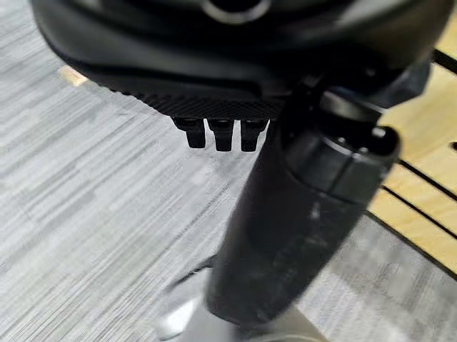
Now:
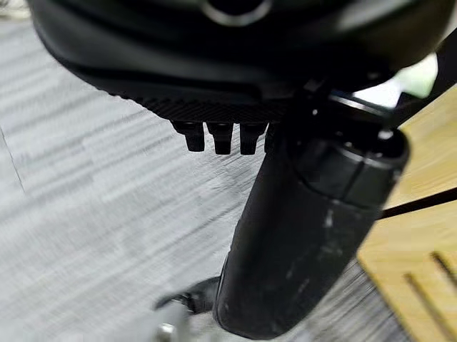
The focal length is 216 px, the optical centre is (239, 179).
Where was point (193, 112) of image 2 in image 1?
on the gripper
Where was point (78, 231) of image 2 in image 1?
[96, 243]
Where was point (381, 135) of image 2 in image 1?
on the gripper
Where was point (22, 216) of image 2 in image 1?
[36, 244]
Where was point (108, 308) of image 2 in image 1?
[144, 300]
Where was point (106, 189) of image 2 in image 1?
[110, 200]
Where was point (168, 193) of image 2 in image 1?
[168, 189]
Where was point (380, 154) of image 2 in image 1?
on the gripper
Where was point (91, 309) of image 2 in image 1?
[128, 305]
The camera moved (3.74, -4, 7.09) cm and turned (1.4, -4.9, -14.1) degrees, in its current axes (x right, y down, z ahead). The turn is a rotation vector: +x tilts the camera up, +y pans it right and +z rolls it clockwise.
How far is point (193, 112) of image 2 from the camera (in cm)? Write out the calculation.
Match in image 1: it moves with the camera, so can't triangulate
Depth by eye ≈ 7.8 cm
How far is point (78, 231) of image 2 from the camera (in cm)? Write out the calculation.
Match in image 1: (96, 243)
Lens distortion: small
With the camera's turn undone = (96, 243) rotated by (-1.4, 4.9, 14.1) degrees = (109, 212)
Disparity in x = 109 - 78 = 31 px
Pixels from centre = 109 - 239 = -130 px
Depth = (focal length · move right - pixels from centre · move ahead) / disparity = (216 · 3.74 - (-130) · 7.09) / 31 = (807.84 - (-921.7)) / 31 = 1729.54 / 31 = 55.8 cm
